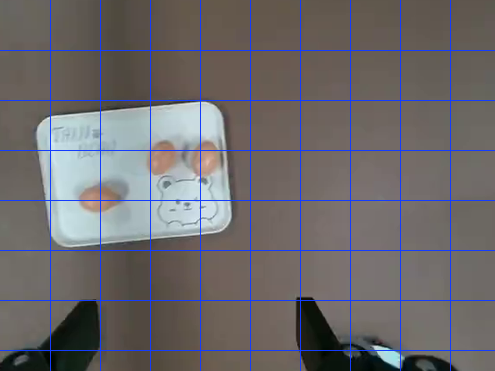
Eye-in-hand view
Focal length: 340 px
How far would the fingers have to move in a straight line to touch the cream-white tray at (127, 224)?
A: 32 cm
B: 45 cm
B
